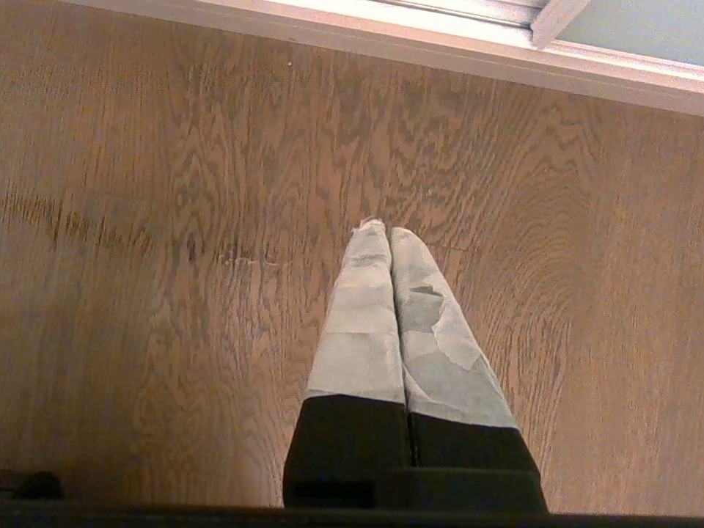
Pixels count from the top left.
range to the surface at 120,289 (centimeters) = 55.0
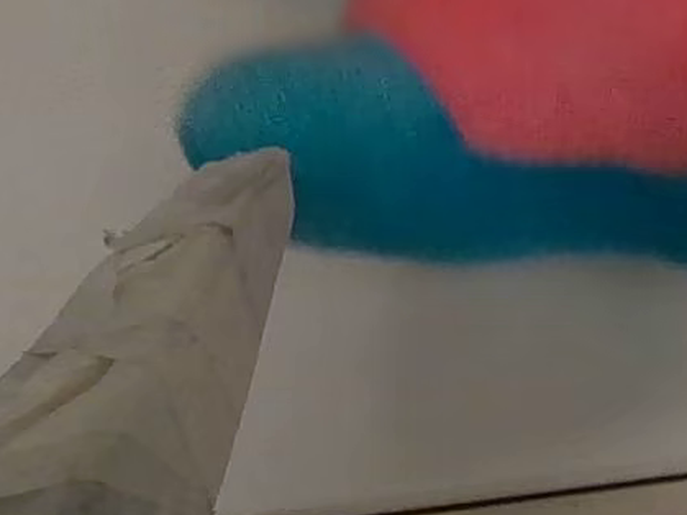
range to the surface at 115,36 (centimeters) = 24.9
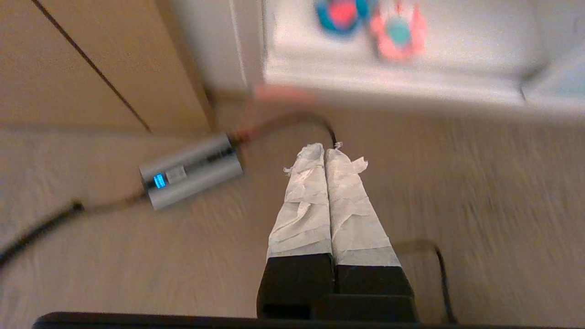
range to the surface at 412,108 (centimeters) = 82.1
